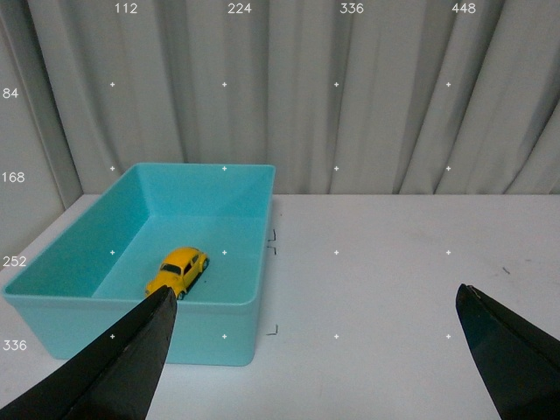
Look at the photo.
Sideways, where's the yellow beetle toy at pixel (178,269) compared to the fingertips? Left by 13.0 centimetres
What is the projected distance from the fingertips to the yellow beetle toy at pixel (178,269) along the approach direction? 25.5 centimetres
